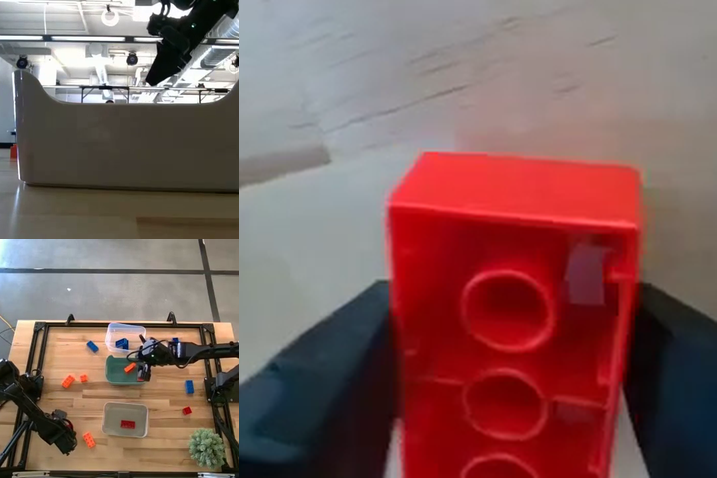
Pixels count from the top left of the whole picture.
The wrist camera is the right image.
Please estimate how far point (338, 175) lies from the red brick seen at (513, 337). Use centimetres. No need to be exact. 5 cm
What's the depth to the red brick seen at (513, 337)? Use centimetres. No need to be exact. 9 cm
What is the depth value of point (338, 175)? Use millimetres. 114 mm
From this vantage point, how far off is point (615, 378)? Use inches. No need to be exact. 4 in
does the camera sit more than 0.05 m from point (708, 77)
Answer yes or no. yes
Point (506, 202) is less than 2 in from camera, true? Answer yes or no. no
